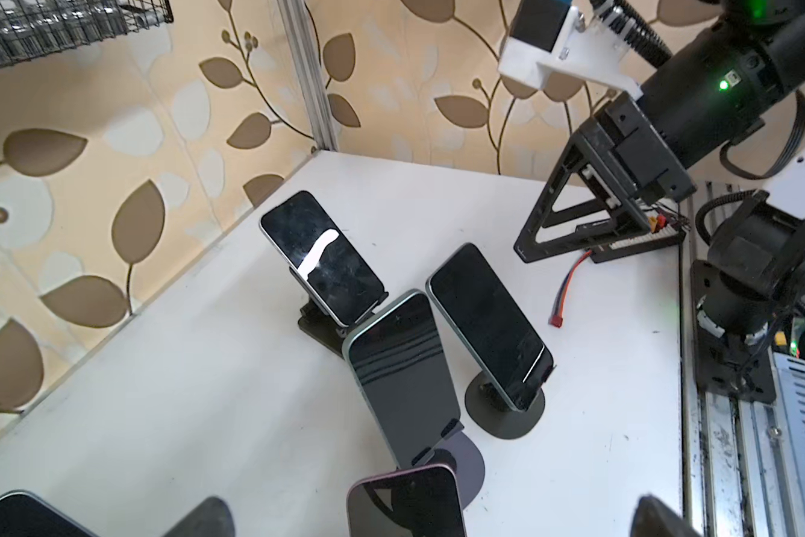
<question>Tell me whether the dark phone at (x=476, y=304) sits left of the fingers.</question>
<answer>no</answer>
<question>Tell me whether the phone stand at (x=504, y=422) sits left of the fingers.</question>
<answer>no</answer>
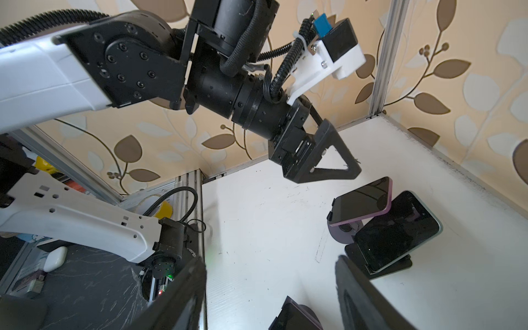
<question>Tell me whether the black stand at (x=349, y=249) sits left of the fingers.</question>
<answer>no</answer>
